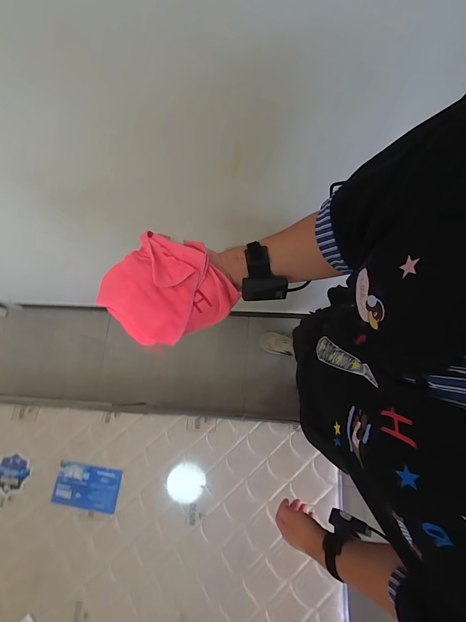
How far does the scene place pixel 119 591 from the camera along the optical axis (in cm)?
101.9

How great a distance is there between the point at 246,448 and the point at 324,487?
29.9 cm

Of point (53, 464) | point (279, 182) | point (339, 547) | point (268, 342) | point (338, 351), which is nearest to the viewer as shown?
point (338, 351)

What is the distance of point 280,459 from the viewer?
42.91 inches

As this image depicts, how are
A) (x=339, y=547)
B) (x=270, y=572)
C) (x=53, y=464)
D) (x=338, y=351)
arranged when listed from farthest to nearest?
(x=53, y=464)
(x=270, y=572)
(x=339, y=547)
(x=338, y=351)

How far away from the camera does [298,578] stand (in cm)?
99.8

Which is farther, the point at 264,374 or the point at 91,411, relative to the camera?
the point at 264,374

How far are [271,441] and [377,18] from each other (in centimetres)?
111.2

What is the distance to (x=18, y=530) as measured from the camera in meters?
1.084

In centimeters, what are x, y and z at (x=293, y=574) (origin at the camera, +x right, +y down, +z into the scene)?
(20.1, 87.1, 100.2)

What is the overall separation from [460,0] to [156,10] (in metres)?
0.350

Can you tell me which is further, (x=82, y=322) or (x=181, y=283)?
(x=82, y=322)

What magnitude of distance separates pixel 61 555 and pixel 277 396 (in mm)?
1281

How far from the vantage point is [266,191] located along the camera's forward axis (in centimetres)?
67.8

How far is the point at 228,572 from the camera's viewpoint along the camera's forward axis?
1.006 m

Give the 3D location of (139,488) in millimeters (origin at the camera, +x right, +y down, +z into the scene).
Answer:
(-335, 636, 1087)

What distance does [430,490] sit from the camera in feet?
0.805

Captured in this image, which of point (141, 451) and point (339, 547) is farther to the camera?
point (141, 451)

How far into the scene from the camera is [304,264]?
0.477m

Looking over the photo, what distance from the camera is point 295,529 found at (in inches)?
23.48

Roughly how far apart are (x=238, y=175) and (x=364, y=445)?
0.554 metres

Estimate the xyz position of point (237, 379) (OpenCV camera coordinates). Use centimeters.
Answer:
(2.8, 45.3, 201.5)

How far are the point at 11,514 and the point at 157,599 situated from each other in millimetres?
602
